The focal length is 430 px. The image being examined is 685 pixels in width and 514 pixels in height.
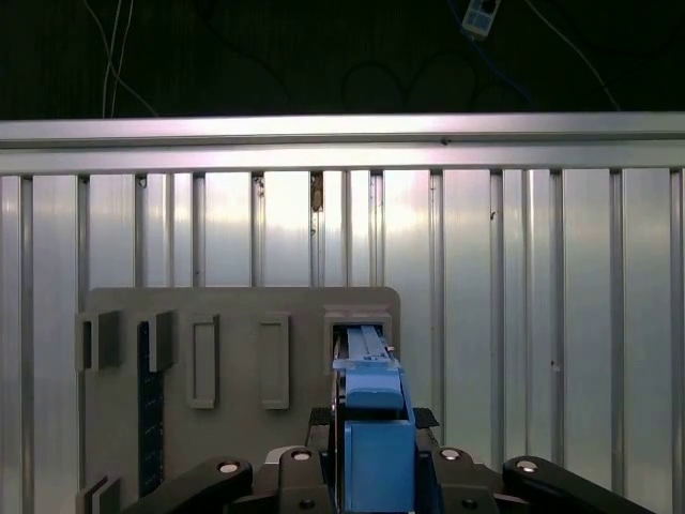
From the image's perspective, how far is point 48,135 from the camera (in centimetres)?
28.4

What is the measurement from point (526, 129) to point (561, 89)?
0.990 m

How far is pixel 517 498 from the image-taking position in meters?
0.105

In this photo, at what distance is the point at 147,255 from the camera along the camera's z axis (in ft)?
0.942

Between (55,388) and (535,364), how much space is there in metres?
0.324

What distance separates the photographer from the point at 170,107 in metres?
1.111

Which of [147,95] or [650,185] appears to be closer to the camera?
[650,185]

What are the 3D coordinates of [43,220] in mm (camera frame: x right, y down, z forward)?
(-203, -30, 287)

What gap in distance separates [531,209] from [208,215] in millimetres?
216

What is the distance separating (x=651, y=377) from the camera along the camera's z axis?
277mm

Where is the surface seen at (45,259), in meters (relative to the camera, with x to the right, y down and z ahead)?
(-0.202, -0.002, 0.287)

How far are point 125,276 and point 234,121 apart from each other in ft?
0.419

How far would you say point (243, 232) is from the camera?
284 mm

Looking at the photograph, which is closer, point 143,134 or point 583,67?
point 143,134

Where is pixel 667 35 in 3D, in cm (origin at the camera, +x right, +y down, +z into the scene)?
(84.1, -58.6, 108.2)

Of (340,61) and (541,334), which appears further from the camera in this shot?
(340,61)

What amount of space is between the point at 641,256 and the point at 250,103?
1017 mm

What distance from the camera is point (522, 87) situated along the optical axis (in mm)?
1084

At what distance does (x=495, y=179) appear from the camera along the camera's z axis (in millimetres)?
285

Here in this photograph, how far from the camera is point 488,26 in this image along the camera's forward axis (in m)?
1.083

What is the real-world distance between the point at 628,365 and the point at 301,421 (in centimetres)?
21.9
